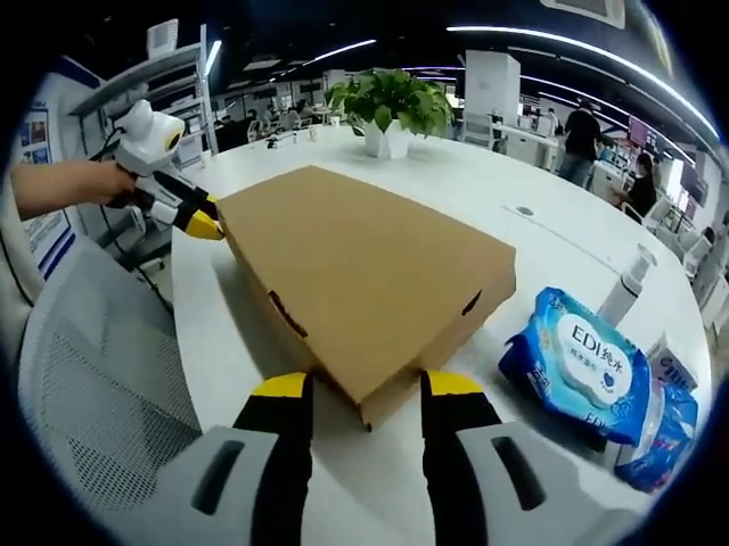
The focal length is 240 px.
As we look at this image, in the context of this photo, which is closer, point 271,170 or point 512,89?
point 271,170

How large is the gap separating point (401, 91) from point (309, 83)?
6881 mm

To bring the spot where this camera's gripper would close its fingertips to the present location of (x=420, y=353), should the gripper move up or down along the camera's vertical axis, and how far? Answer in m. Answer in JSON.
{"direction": "up", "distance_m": 0.018}

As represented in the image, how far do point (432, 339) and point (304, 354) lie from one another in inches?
2.53

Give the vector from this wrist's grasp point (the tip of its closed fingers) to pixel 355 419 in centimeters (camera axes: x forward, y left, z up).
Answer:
(2.4, 1.8, -5.6)

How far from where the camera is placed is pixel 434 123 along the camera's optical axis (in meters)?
0.568

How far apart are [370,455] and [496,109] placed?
5859mm

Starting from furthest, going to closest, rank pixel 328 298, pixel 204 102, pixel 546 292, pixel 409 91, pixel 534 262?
pixel 204 102 → pixel 409 91 → pixel 534 262 → pixel 546 292 → pixel 328 298

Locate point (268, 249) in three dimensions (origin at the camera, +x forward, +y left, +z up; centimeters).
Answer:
(16.2, 6.9, 1.4)

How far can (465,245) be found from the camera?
0.507 feet

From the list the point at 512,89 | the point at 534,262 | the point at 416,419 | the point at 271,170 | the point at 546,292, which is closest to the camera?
the point at 416,419

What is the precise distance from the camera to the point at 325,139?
41.93 inches

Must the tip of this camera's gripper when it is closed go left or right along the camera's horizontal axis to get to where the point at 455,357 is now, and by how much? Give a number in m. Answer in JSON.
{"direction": "right", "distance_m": 0.066}

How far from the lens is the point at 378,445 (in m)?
0.135

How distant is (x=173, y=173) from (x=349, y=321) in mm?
308

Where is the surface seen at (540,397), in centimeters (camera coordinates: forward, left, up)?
(12.4, -13.1, -9.7)

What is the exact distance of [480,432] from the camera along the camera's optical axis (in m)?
0.055

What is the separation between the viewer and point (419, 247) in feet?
0.507

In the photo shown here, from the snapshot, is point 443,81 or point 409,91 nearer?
point 409,91

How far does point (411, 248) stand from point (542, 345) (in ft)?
0.431

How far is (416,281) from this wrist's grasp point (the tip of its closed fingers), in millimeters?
51

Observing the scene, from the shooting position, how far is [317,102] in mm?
5438

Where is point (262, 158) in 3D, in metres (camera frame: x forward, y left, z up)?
(0.837, 0.417, 0.448)

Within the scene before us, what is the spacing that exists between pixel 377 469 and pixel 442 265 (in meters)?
0.145

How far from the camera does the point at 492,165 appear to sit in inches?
26.42

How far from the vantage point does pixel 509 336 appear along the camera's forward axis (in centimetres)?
19.7

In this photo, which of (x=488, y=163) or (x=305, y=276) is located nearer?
(x=305, y=276)
